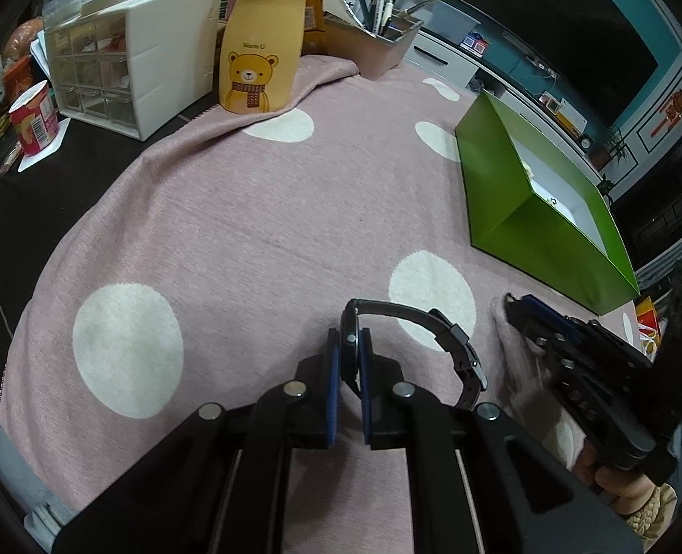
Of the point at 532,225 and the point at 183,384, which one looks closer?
the point at 183,384

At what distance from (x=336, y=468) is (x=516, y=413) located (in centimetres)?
13.8

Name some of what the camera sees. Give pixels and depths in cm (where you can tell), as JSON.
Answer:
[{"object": "black watch", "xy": [455, 345], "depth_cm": 12.6}, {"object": "yellow bear bottle", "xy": [258, 59], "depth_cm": 15.4}, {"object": "red cup", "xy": [34, 116]}, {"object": "pen holder", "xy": [374, 40], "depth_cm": 24.7}]

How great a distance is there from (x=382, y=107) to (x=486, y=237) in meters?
0.19

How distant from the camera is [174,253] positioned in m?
0.13

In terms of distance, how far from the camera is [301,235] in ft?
0.54

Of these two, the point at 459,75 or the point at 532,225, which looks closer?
the point at 532,225

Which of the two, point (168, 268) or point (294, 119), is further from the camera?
point (294, 119)

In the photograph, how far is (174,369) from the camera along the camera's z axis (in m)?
0.11

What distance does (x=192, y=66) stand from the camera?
155 mm

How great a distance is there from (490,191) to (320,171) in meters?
0.14

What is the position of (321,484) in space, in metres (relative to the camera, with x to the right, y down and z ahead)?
(-0.010, 0.103, 0.107)

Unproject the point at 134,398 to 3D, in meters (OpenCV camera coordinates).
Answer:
(-0.099, 0.059, 0.095)

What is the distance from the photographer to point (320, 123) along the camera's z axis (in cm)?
21.9

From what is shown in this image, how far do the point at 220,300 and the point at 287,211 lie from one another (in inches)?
2.78

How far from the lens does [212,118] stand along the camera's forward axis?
0.585 feet

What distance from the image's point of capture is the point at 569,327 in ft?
0.43

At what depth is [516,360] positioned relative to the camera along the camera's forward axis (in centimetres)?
17.4
